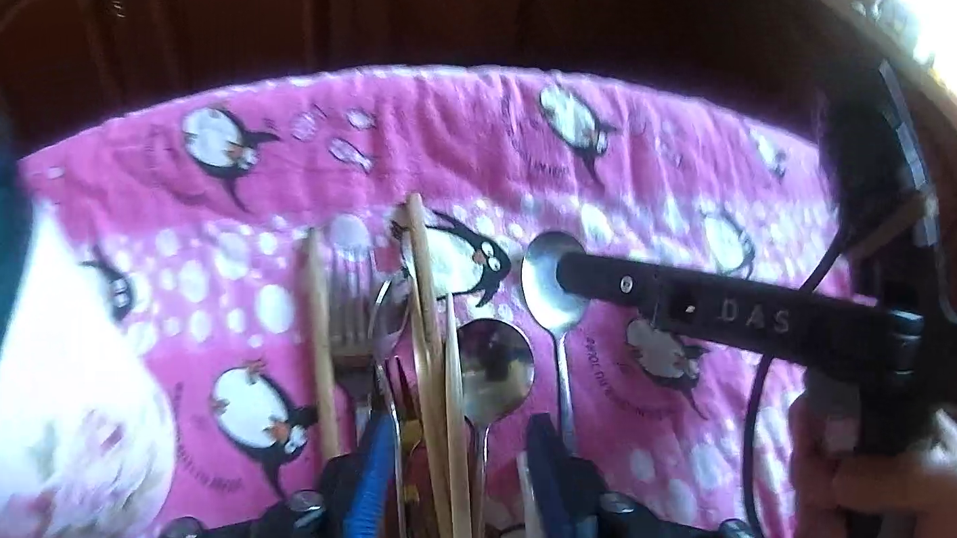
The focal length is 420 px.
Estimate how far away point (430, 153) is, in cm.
19.9
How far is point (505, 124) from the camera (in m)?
0.201
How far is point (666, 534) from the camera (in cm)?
6.4
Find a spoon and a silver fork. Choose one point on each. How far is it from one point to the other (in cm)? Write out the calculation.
Spoon: at (555, 309), depth ≈ 19.8 cm
Silver fork: at (352, 282), depth ≈ 18.8 cm
Gap across the image ≈ 9.7 cm
Depth gap = 19.8 - 18.8 = 1.0 cm
Distance = √(gap across the image² + depth gap²) = √(9.7² + 1.0²) = 9.8 cm
